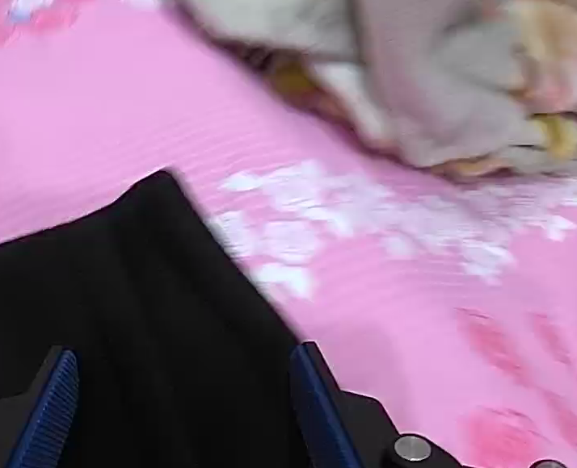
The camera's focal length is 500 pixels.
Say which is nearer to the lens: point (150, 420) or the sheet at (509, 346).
point (150, 420)
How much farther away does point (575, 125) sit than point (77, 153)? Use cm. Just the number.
10.8
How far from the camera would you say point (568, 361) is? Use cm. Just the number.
21.5
